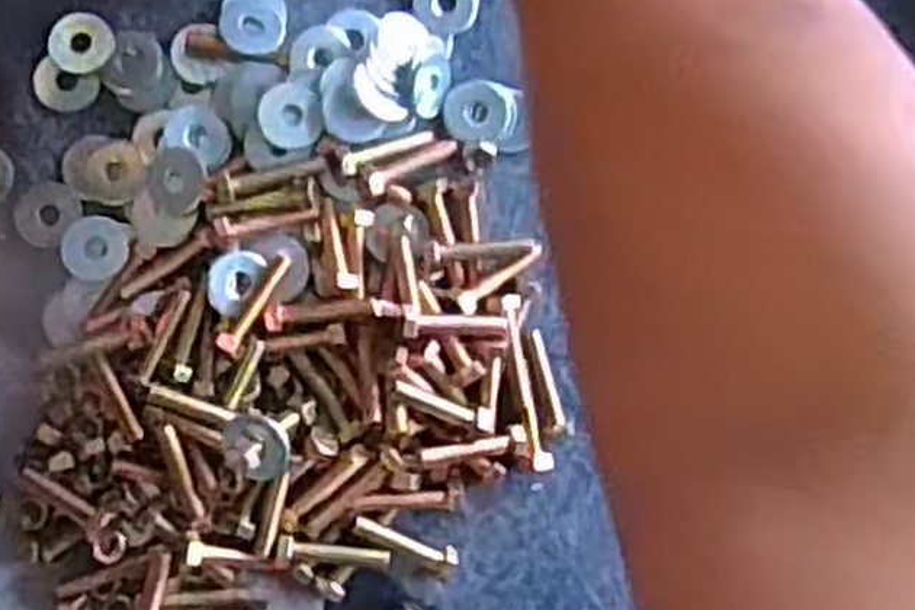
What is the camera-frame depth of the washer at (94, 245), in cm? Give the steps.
Edge pixels: (58, 249), (129, 249)
Actual size parallel to the image plane: about 2.6 cm
Size in pixels = 129 - 58 = 71 px
Focal length: about 1140 px
Distance from the camera = focal length * actual size / size in pixels = 1140 * 2.6 / 71 = 41.7 cm
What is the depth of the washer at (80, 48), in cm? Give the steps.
Edge pixels: (46, 44), (115, 44)
Actual size parallel to the image plane: about 2.6 cm
Size in pixels = 115 - 46 = 69 px
Distance from the camera = focal length * actual size / size in pixels = 1140 * 2.6 / 69 = 43.0 cm
